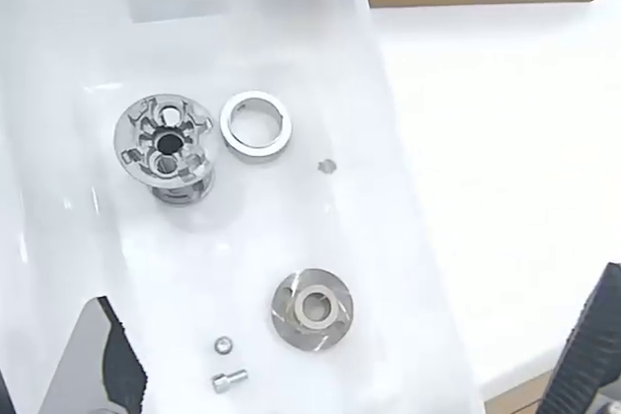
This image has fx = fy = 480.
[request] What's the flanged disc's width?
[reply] Width-wise, the flanged disc comes in at 2.1 in.
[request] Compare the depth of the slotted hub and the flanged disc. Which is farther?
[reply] Between the slotted hub and the flanged disc, the more distant from the lens is the flanged disc.
